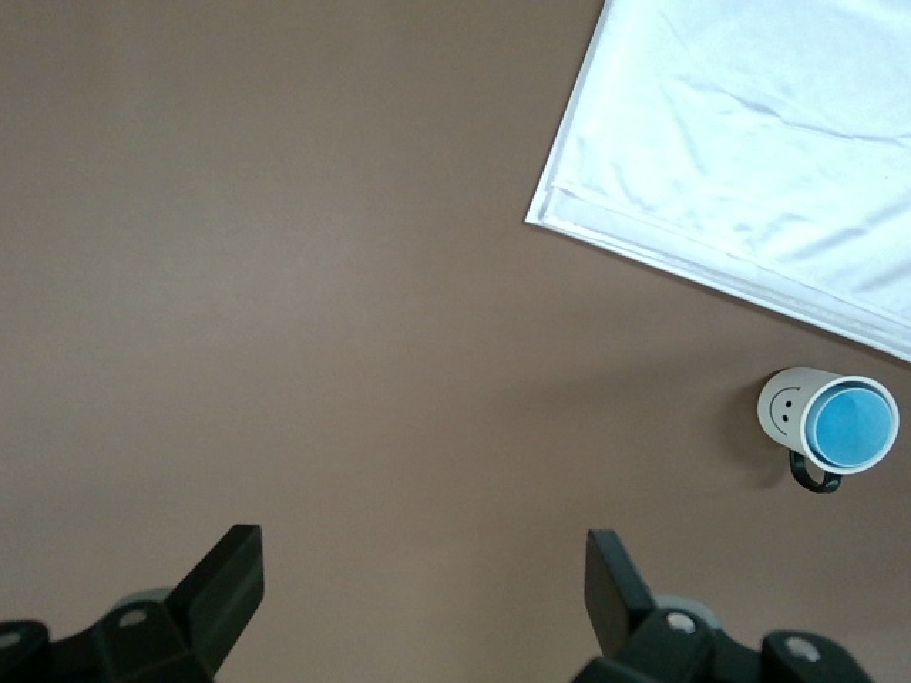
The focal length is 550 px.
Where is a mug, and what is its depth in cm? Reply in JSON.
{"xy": [836, 420], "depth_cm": 52.8}
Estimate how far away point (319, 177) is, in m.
0.568
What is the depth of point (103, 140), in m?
0.559
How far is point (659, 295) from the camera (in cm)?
58.8
